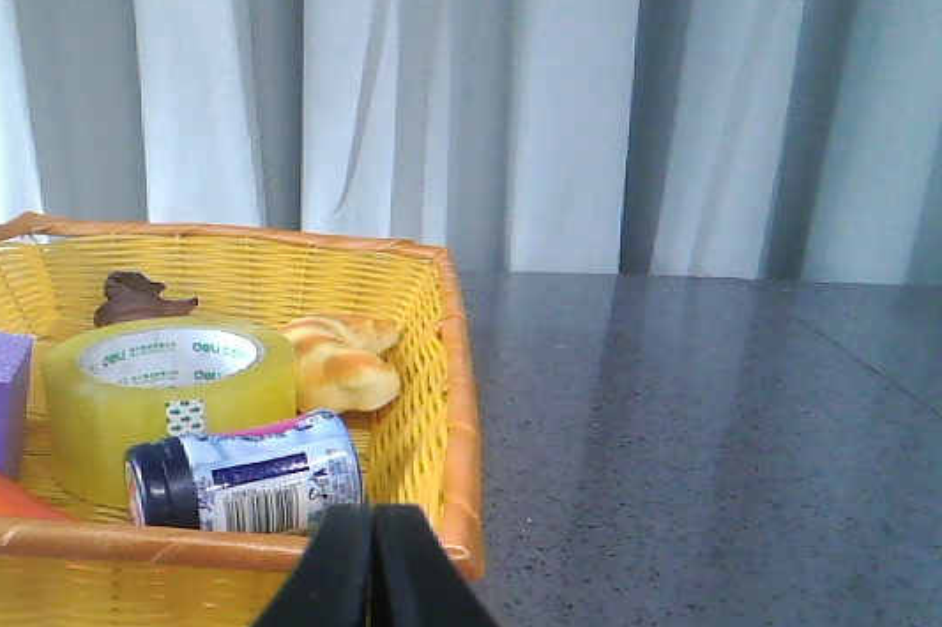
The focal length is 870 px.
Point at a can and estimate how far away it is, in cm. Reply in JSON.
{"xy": [273, 477], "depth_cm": 31.0}
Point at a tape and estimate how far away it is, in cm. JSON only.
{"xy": [96, 371], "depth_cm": 39.3}
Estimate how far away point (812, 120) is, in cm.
75.4
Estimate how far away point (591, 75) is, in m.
0.70
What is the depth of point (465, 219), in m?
0.78
